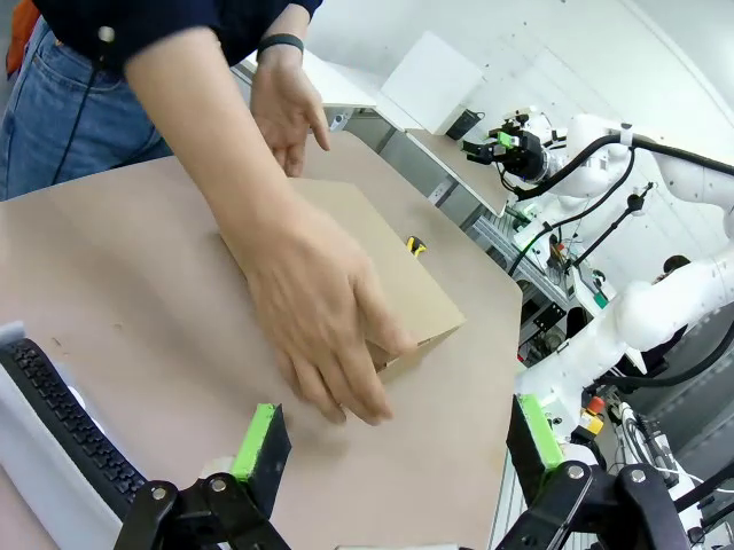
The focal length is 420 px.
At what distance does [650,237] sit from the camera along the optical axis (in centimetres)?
281.3

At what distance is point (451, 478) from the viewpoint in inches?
16.40

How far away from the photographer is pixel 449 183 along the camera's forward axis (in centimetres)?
193.3

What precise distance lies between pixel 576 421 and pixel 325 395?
0.757 m

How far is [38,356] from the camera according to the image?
17.4cm

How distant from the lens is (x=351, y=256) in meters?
0.286

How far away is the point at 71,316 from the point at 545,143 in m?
0.848

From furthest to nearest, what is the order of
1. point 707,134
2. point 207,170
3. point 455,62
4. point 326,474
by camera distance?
point 707,134, point 455,62, point 326,474, point 207,170

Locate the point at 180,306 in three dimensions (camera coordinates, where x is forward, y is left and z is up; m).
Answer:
(0.361, 0.174, -0.023)

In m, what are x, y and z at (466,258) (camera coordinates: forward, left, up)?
(0.880, -0.212, 0.050)

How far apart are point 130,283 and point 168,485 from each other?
0.992ft

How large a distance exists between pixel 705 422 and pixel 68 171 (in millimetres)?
3960

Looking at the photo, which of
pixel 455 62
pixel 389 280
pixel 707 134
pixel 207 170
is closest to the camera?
pixel 207 170

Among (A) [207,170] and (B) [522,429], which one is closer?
(B) [522,429]

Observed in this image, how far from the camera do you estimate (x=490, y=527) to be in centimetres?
39.8

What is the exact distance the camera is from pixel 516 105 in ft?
9.076

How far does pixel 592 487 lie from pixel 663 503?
2.0cm

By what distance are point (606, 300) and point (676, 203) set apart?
1545 millimetres

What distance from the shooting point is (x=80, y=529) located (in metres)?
0.157

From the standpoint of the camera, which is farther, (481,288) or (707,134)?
(707,134)

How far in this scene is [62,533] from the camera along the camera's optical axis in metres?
0.155

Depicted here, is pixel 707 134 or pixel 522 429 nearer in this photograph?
pixel 522 429

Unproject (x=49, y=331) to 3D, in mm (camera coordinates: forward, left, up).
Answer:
(258, 249, -39)
